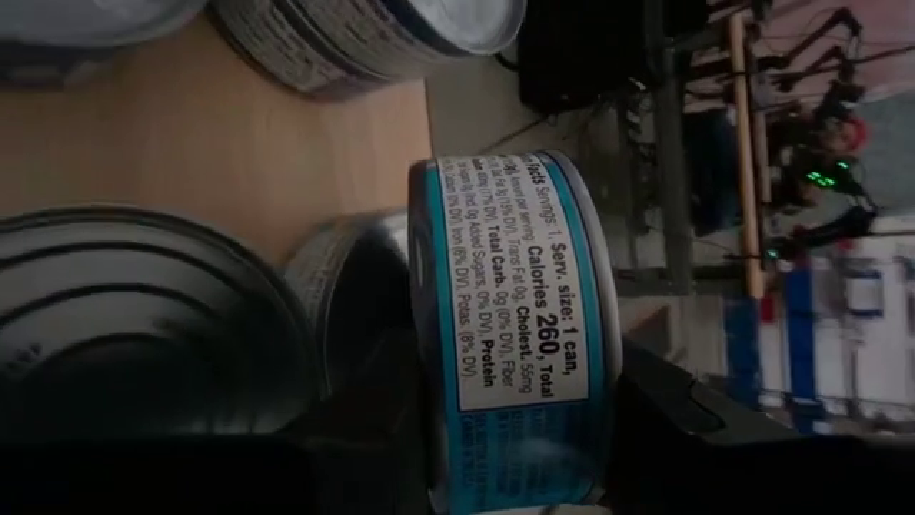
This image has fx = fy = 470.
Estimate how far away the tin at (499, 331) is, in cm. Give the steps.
Real span ≈ 3.4 cm
Opposite edges: (420, 340), (616, 319)
Span in pixels = √((616 − 420)² + (340 − 319)²) = 197 px
Depth = focal length × real span / span in pixels = 470 × 3.4 / 197 = 8.1 cm
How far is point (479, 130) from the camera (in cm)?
174.4
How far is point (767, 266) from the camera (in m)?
2.104
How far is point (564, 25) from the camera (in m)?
1.890
